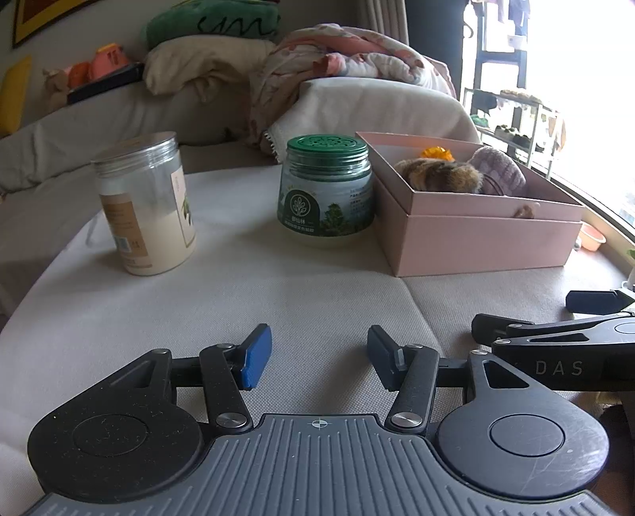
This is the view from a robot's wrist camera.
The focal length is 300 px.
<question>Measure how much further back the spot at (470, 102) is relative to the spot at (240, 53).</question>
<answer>It's 151.6 cm deeper.</answer>
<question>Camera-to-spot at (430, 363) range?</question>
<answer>Estimated at 8.7 cm.</answer>
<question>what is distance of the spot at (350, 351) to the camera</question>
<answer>Its depth is about 16.4 cm.</answer>
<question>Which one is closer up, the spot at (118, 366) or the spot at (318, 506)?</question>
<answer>The spot at (318, 506) is closer.</answer>
